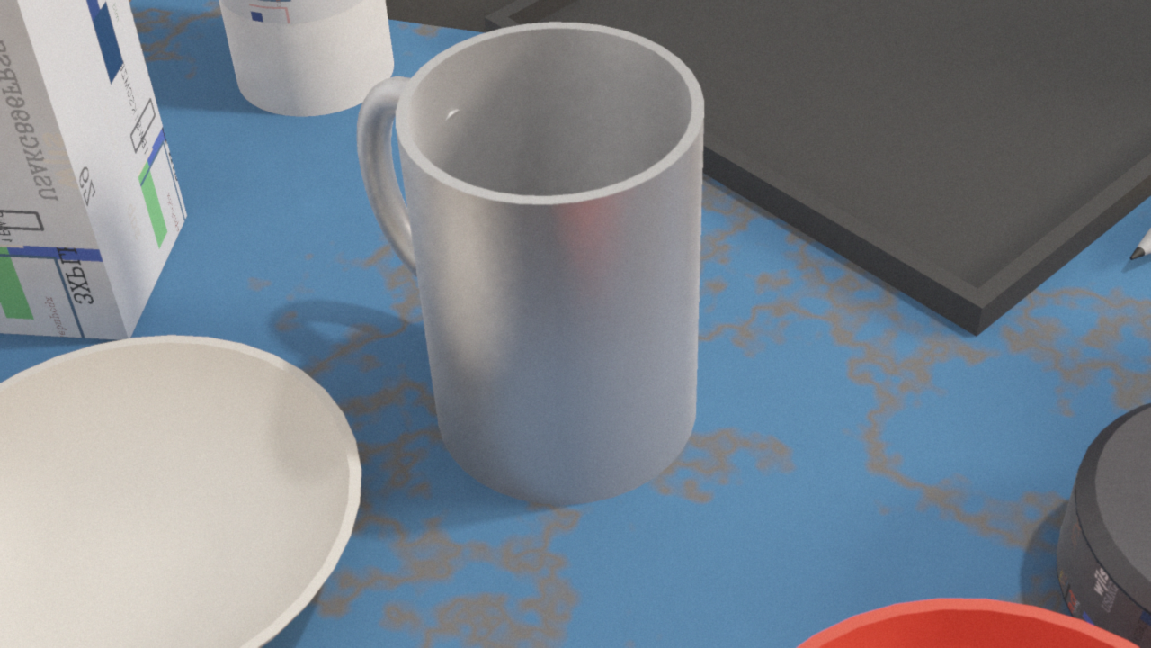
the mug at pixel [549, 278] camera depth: 37.1 centimeters
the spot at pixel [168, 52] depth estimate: 60.3 centimeters
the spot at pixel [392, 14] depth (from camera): 62.1 centimeters
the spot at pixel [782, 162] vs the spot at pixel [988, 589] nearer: The spot at pixel [988, 589]
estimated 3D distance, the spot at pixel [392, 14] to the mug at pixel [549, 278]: 28.3 centimeters
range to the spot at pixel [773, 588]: 40.6 centimeters
